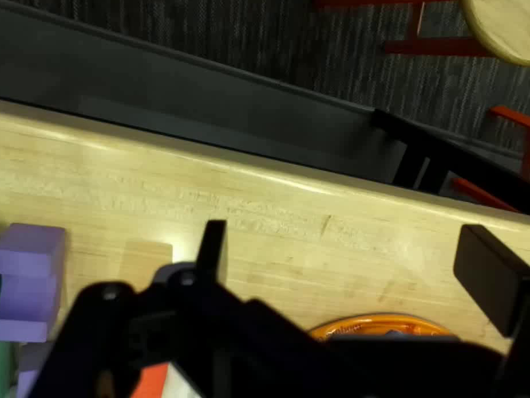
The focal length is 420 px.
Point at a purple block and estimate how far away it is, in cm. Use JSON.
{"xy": [28, 250], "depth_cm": 28.7}
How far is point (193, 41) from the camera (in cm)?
118.7
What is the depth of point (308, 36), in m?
1.240
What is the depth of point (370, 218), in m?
0.367
